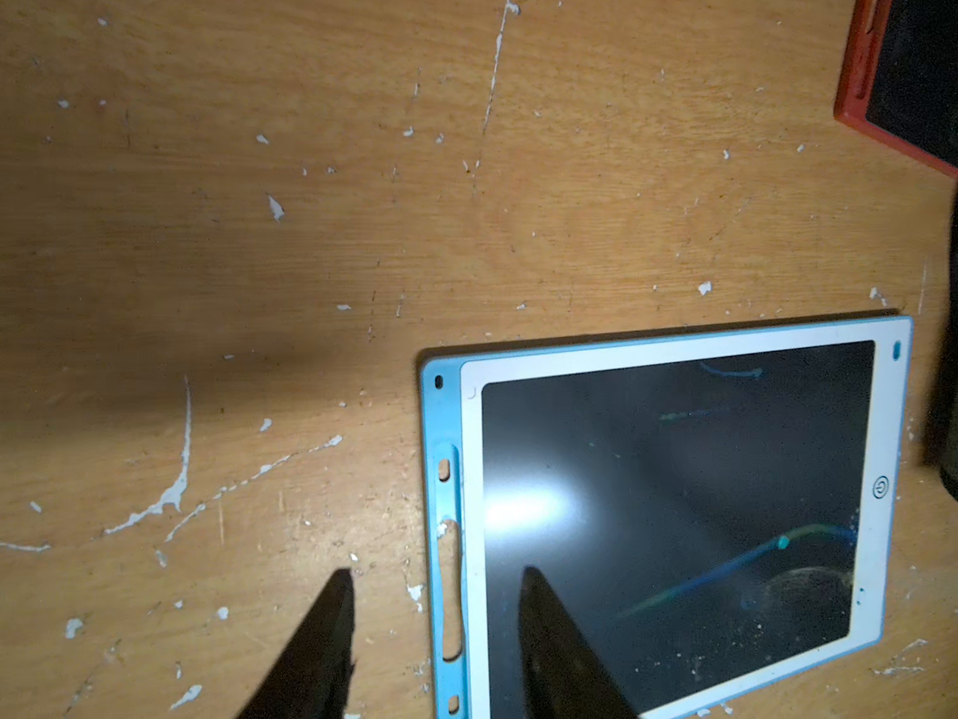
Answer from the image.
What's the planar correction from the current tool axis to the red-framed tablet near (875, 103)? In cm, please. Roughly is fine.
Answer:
right: 22 cm, then up: 10 cm
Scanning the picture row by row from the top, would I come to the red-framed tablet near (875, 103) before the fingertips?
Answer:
yes
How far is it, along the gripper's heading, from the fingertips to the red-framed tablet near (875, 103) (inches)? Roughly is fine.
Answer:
7 in
